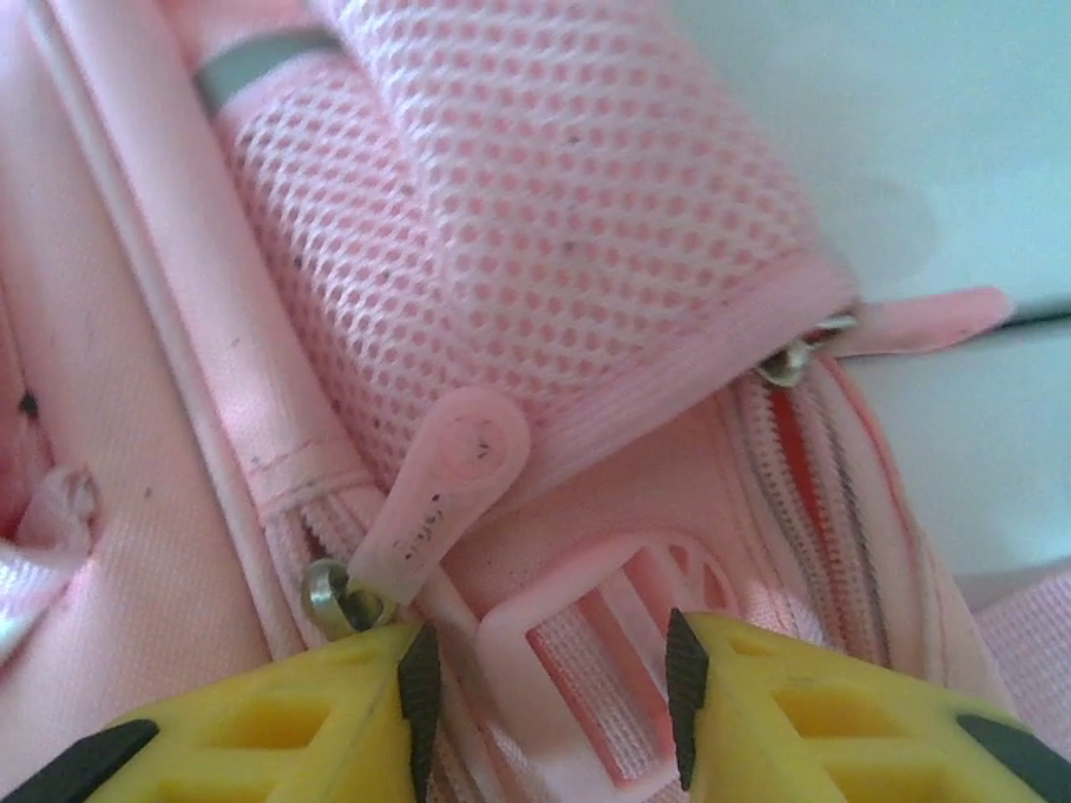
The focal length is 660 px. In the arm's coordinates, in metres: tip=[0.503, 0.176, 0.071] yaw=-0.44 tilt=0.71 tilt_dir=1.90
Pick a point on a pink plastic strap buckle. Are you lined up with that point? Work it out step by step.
Pink plastic strap buckle: pixel (578, 628)
Going straight down, the gripper lands at: (560, 646)
Offset right in the image ≈ 0.001 m
Offset up in the image ≈ 0.003 m
Image right, in the arm's axes = (cos(yaw), sin(yaw)) = (cos(-0.44), sin(-0.44)) = (0.905, -0.426)
Image up, in the arm's axes = (-sin(yaw), cos(yaw)) = (0.426, 0.905)
Move = offset right × image right + offset up × image up = 0.001 × (0.905, -0.426) + 0.003 × (0.426, 0.905) = (0.002, 0.002) m
Goal = tip + move = (0.503, 0.176) + (0.002, 0.002) = (0.505, 0.178) m
Distance to move = √(0.002² + 0.002²) = 0.003 m
Lined up (within 0.02 m)? 0.003 < 0.02, so yes
